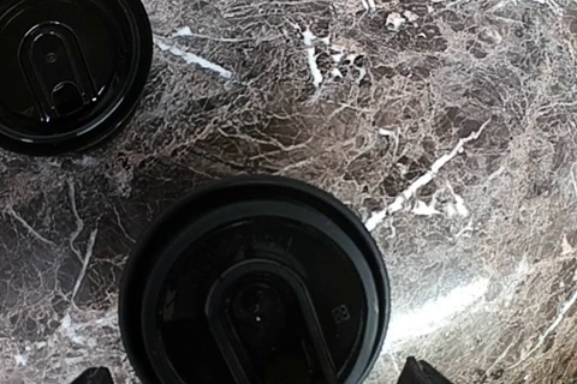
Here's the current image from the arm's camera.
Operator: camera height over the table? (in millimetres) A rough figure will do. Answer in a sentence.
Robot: The camera is at 237 millimeters.
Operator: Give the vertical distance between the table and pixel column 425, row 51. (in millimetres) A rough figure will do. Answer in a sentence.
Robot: Its height is 0 millimeters.
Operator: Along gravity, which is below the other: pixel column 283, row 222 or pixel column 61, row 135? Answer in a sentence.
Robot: Pixel column 61, row 135 is lower.
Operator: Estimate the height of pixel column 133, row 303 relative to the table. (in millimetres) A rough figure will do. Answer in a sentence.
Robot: Its height is 115 millimeters.
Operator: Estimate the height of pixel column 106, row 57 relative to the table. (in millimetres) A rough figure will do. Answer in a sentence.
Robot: Its height is 70 millimeters.
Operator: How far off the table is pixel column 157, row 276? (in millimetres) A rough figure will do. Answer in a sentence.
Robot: Its height is 119 millimeters.
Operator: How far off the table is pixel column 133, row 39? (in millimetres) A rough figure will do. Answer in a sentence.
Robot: Its height is 76 millimeters.
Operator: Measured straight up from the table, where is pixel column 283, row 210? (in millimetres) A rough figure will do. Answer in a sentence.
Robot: Its height is 121 millimeters.
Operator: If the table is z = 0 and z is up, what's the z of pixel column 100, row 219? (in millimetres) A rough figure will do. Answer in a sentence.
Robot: Its height is 0 millimeters.
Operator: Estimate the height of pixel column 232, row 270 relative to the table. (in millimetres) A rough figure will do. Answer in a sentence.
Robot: It's 121 millimeters up.
